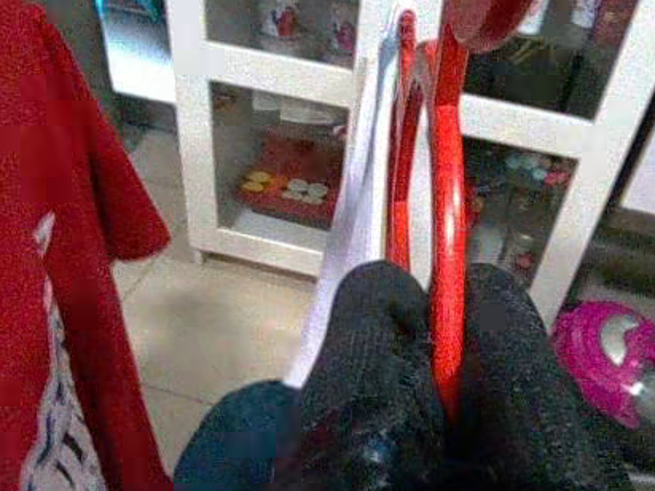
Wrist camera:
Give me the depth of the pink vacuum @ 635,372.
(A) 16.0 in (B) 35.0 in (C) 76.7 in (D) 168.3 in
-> B
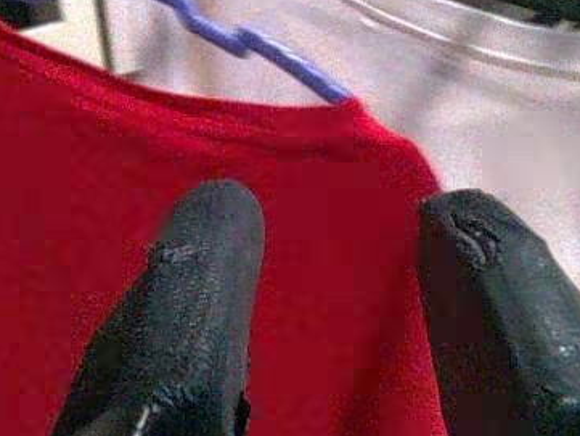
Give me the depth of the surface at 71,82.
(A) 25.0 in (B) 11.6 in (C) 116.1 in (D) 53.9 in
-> B
